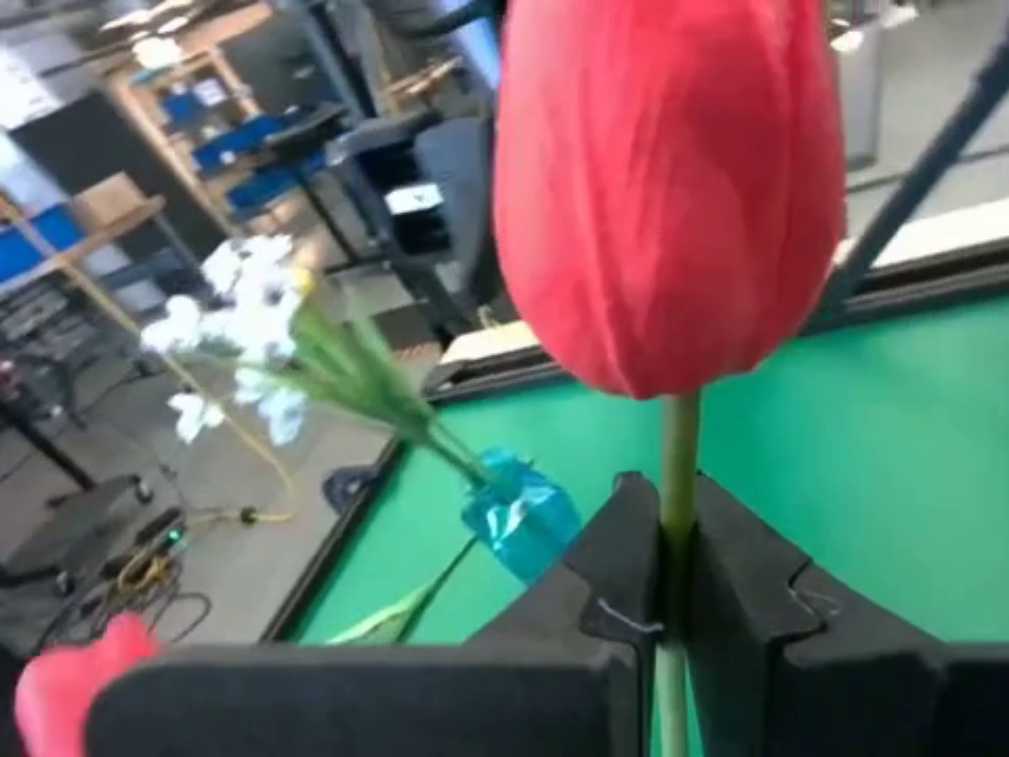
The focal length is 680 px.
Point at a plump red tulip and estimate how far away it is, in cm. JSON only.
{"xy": [667, 202], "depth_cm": 7.4}
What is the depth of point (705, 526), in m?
0.085
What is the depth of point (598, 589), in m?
0.068
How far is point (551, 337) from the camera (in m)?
0.085
